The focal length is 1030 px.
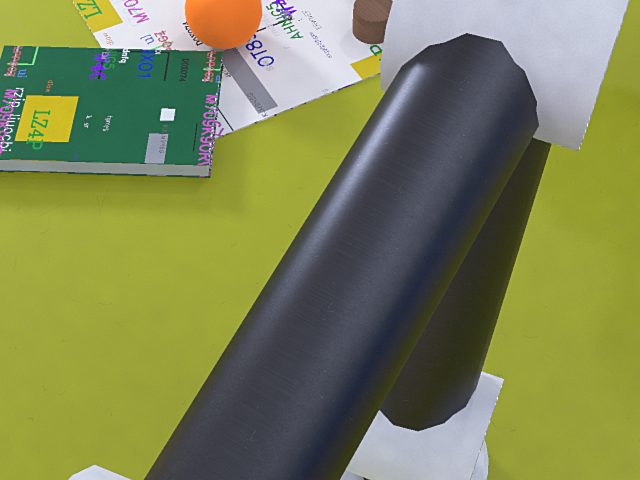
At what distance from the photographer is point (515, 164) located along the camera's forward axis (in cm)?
50.6

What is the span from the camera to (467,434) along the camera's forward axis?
681 mm

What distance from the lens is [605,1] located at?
0.483 metres

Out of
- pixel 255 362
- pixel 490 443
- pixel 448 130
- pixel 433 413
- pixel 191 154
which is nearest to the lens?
pixel 255 362

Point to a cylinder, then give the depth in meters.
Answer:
(370, 20), 1.069 meters

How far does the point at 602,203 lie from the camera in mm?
973

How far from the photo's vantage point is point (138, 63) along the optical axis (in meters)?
1.046

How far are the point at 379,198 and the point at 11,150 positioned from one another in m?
0.603

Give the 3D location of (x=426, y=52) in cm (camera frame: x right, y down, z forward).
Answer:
(5.2, -9.2, 50.3)

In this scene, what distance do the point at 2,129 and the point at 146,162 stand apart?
5.83 inches

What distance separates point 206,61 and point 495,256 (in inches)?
21.25

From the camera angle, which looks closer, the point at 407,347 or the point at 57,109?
the point at 407,347

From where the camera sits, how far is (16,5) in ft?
3.695

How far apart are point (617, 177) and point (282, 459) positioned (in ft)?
2.150

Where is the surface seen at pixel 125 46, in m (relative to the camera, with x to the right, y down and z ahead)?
(-0.206, -0.205, 1.087)

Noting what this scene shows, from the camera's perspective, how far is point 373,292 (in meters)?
0.455

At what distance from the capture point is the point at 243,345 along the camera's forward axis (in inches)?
17.93

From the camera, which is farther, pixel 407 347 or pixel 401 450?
pixel 401 450
